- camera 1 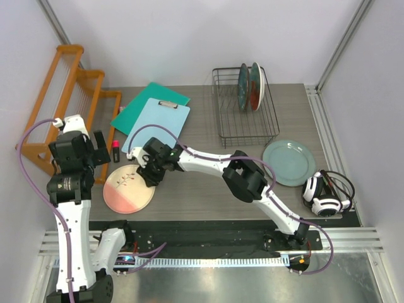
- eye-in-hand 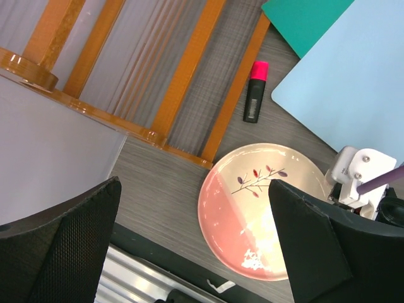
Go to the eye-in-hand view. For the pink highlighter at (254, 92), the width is 1.1 in.
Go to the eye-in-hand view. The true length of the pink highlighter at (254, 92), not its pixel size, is 4.3 in.
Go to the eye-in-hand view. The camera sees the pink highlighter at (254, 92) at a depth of 16.3 in.
